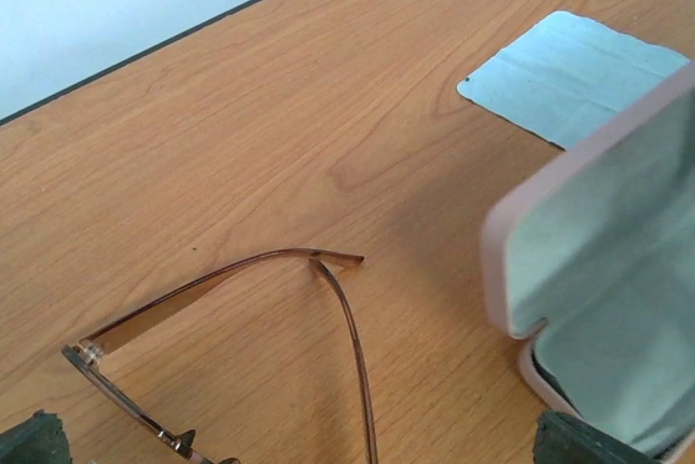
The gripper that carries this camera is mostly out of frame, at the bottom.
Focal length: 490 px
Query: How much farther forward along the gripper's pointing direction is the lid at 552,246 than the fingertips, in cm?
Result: 12.2cm in the pointing direction.
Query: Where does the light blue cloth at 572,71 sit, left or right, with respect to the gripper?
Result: Right for the light blue cloth at 572,71.
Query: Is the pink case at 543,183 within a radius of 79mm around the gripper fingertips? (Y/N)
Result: N
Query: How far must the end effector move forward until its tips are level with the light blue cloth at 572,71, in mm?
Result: It's 302mm.
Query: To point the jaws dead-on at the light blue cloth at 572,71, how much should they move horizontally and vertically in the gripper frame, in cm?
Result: Shift 19.5cm to the right and 5.3cm up.
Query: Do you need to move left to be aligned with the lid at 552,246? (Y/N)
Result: N
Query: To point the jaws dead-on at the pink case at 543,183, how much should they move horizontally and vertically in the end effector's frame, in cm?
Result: Go 9.4cm to the right and 2.2cm up.
